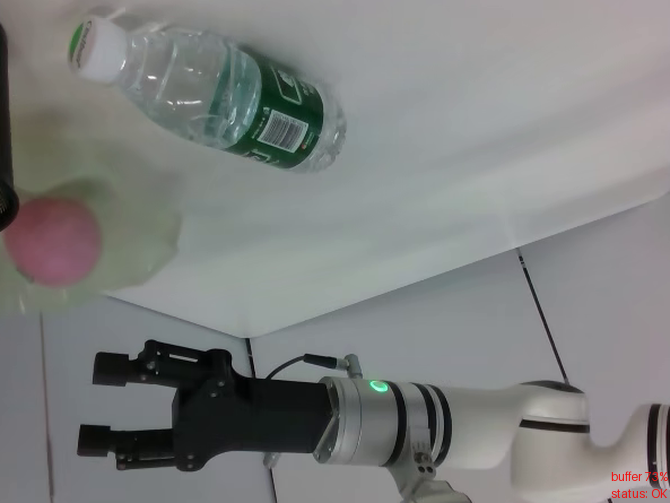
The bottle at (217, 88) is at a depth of 39 cm.
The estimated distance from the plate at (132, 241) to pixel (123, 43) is 23 cm.
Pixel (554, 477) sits 49 cm from the camera.
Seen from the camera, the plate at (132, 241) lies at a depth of 56 cm.
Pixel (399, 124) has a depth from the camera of 56 cm.
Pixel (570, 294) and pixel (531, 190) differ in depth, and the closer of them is pixel (531, 190).
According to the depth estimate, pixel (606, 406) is 84 cm from the camera.
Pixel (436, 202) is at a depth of 71 cm.
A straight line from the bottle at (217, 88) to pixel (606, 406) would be 66 cm long.
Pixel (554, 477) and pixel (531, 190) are 34 cm apart.
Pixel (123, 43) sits 36 cm from the camera.
